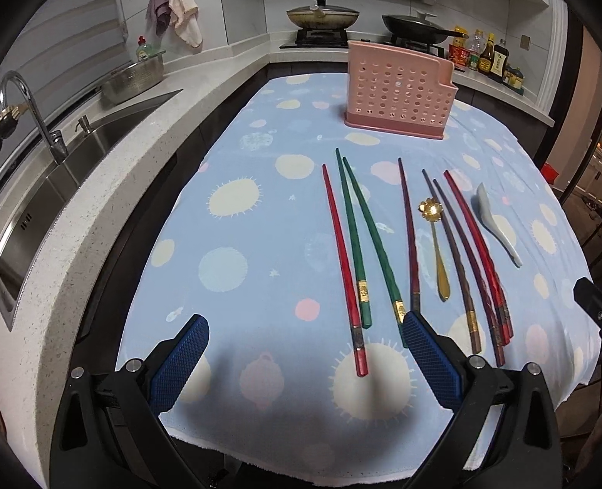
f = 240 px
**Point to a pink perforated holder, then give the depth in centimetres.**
(399, 94), 28.8 cm

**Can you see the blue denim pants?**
No.

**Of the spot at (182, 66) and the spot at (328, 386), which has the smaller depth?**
I'd say the spot at (328, 386).

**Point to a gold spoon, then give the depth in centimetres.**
(436, 245), 21.4 cm

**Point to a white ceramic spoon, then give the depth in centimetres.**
(486, 213), 22.1 cm

